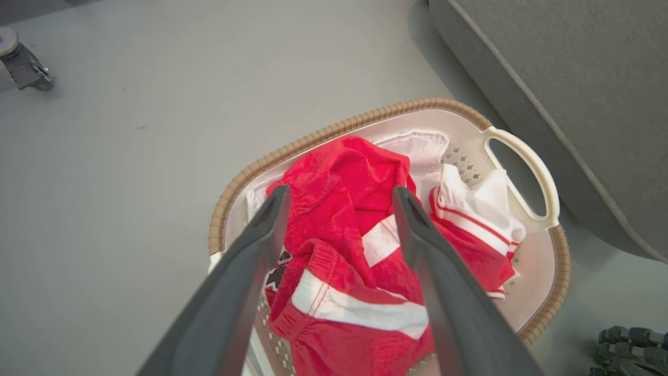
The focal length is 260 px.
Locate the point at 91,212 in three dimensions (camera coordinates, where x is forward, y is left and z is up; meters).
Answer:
(0.294, 0.288, -0.036)

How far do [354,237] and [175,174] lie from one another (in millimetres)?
254

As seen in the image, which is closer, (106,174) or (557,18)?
(557,18)

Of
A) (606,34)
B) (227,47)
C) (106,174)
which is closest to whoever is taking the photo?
(606,34)

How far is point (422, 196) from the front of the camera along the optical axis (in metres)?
0.303

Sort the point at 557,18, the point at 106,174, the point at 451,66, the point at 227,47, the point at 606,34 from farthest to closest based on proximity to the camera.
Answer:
1. the point at 451,66
2. the point at 227,47
3. the point at 106,174
4. the point at 557,18
5. the point at 606,34

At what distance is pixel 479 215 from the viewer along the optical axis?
0.748 ft

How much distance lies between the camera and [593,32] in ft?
0.810

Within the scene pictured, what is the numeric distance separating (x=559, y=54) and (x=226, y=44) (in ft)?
1.476

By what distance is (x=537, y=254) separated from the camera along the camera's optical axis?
239 millimetres

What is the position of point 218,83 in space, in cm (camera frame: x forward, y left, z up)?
(37.7, 17.1, 14.5)

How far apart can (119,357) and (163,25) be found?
17.84 inches

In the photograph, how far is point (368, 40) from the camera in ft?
1.500

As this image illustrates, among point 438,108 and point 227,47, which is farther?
point 227,47

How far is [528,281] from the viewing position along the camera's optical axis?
9.40 inches

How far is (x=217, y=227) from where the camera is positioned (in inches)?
7.13

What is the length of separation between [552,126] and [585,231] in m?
0.212

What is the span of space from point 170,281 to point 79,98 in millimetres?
280

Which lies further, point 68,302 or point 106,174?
point 106,174

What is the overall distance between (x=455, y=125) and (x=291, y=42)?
30.3cm

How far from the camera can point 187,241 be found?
1.000 feet

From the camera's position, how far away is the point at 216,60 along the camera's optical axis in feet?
1.271

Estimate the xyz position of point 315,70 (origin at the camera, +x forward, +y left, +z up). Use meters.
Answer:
(0.415, 0.030, 0.179)
